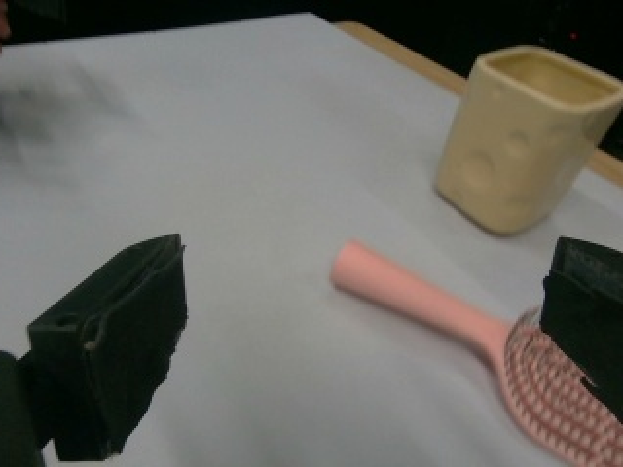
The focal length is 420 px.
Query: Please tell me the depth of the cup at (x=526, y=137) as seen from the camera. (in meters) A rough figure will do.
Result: 0.27
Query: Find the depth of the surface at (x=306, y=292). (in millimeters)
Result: 269
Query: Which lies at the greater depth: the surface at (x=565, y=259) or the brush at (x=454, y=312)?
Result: brush at (x=454, y=312)
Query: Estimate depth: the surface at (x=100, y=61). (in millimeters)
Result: 471
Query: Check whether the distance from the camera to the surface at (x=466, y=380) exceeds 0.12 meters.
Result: Yes
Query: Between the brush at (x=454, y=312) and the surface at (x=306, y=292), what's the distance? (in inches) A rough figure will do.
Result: 4
